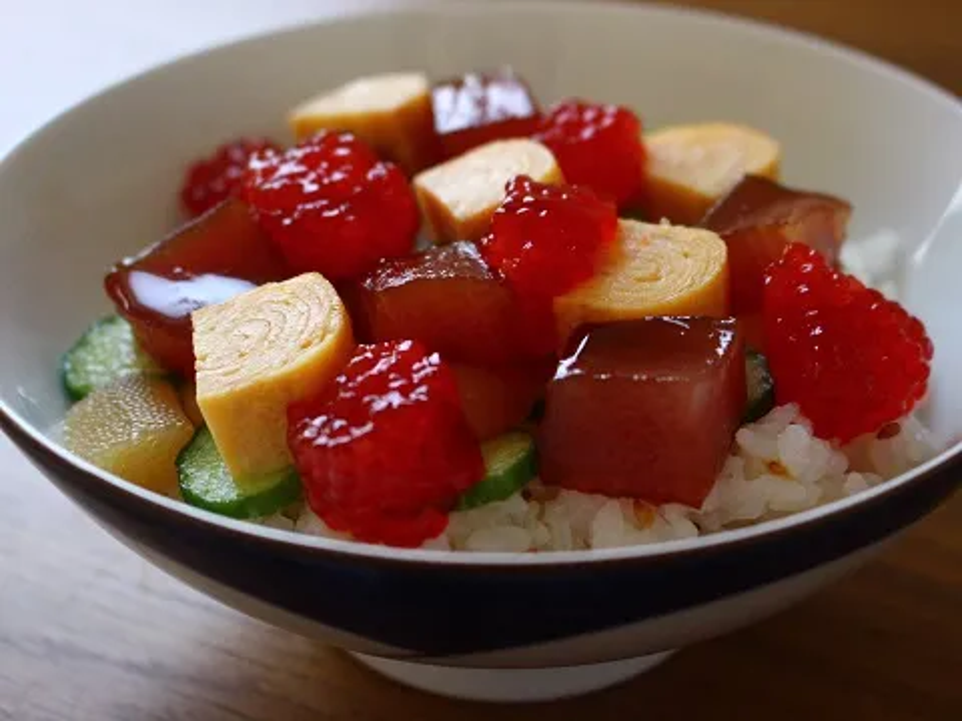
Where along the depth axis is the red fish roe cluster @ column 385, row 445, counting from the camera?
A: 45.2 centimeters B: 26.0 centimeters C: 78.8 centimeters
B
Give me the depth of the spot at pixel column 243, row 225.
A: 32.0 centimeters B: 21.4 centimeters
A
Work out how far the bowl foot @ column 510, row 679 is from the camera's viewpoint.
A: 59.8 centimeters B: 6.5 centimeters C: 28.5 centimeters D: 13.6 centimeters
C
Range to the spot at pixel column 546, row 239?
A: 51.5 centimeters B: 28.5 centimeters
B
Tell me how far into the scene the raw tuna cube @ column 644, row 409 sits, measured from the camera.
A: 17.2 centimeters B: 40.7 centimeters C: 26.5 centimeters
C
